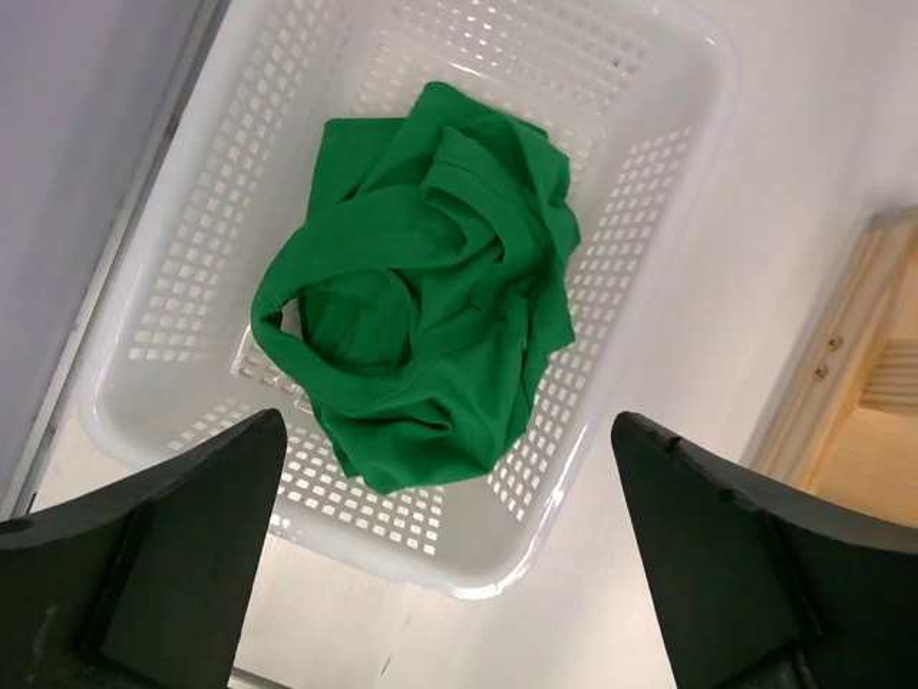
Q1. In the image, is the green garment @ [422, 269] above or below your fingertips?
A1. above

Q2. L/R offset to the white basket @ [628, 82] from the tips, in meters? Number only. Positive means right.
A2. +0.105

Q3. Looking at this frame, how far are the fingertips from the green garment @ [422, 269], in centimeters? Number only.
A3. 21.3

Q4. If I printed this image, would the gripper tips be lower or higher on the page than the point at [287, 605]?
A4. higher

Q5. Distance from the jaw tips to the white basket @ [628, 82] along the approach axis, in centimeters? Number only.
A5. 27.1

